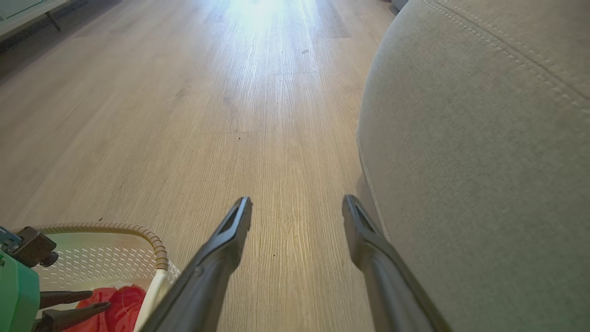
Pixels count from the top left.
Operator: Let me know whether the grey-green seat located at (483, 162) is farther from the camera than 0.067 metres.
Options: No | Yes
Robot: Yes
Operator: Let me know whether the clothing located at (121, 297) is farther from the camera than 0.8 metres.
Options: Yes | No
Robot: No
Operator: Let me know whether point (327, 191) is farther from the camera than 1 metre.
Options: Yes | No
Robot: No
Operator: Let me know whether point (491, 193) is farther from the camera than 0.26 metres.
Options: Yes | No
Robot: No
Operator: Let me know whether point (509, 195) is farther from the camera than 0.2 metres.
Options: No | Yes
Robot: No
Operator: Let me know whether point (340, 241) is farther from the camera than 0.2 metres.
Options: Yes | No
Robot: Yes
